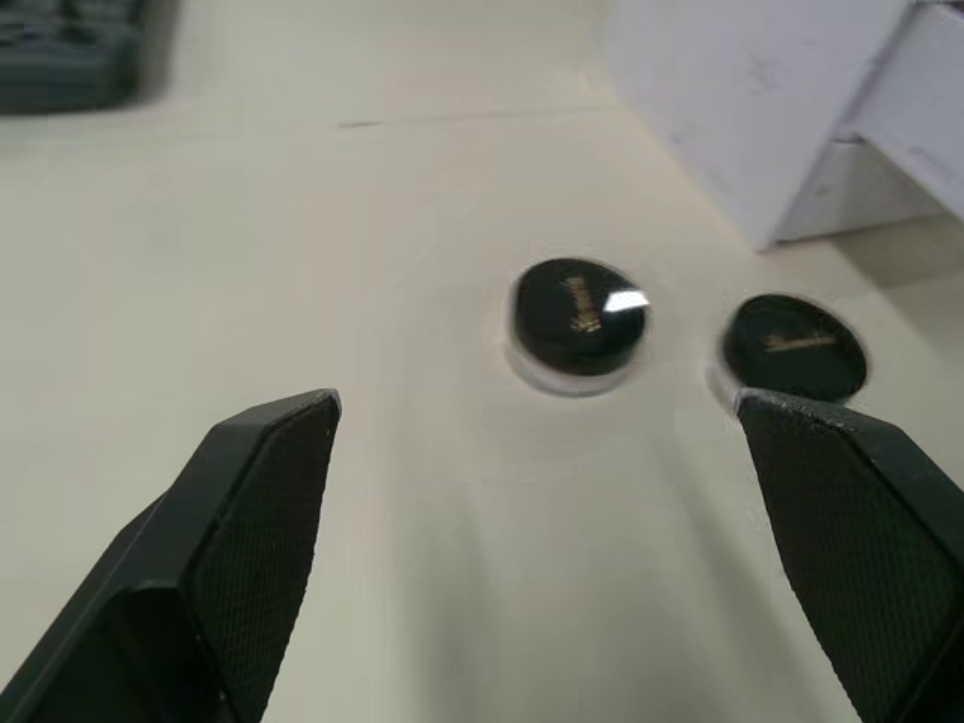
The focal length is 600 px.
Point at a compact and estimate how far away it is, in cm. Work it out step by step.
Position in the image: (577, 317)
Opposite edges: (579, 259), (579, 395)
Span in pixels = 395 − 259 = 136 px
Real span ≈ 5.6 cm
Distance = focal length × real span ÷ span in pixels = 600 × 5.6 ÷ 136 = 24.7 cm
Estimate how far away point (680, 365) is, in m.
0.25
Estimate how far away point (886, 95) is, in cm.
22.7
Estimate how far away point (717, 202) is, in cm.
31.5
